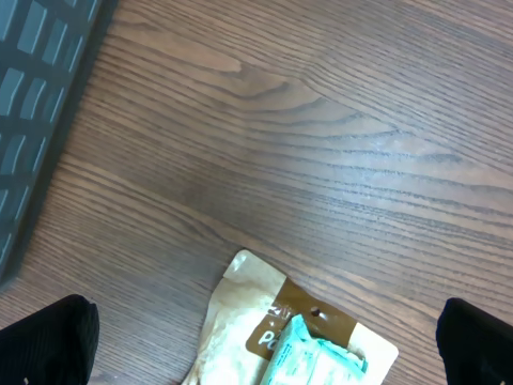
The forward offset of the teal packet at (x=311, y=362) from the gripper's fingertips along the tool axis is 9.9 cm.
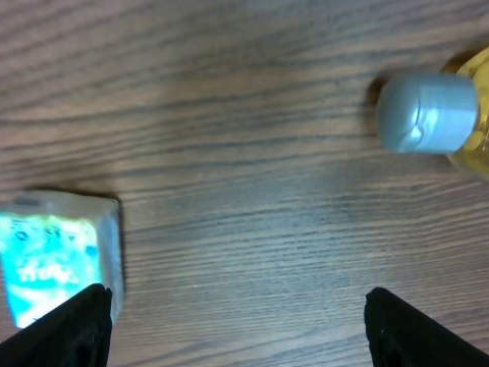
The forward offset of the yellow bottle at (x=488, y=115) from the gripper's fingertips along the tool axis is 4.7 cm.
